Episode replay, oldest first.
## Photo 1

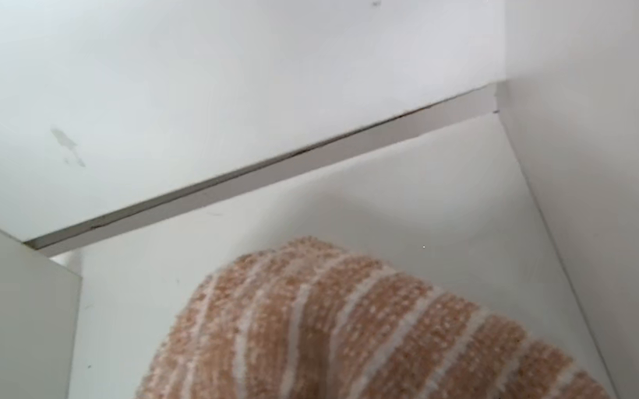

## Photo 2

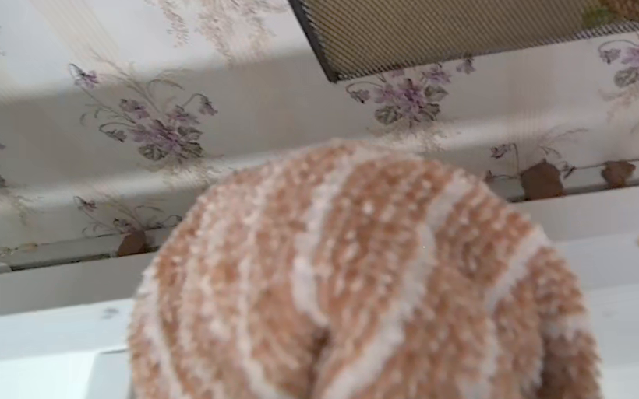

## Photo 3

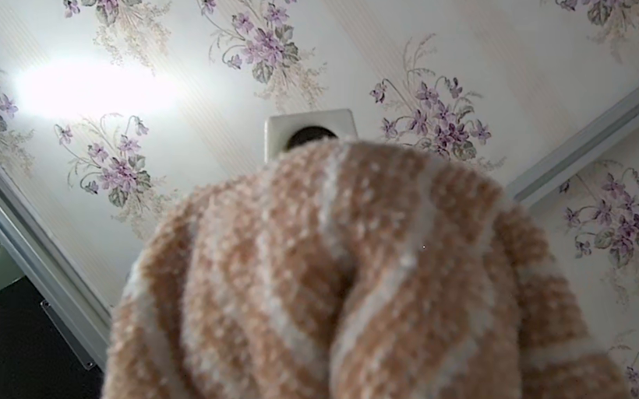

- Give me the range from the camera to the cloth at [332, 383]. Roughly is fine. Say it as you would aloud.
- Seven centimetres.
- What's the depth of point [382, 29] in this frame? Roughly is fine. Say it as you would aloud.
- Fifty-nine centimetres.
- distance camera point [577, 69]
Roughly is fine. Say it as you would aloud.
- Fifty-four centimetres.
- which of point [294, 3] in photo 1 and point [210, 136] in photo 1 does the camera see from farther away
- Point [210, 136] in photo 1.
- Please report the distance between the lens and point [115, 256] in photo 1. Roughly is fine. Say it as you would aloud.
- Twenty-three centimetres.
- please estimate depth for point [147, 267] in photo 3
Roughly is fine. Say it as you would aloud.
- Nine centimetres.
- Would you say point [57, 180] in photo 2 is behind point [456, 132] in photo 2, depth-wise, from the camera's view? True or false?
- True.
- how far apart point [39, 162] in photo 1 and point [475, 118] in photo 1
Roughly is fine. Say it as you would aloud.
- Fifteen centimetres.
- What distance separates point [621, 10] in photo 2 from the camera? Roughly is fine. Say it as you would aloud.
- Twenty-seven centimetres.
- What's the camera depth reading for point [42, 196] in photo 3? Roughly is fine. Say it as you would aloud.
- Seventy-five centimetres.
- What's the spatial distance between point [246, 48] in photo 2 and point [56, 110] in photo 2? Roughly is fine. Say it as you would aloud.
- Nineteen centimetres.
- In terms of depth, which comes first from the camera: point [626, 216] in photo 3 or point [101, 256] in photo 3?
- Point [626, 216] in photo 3.
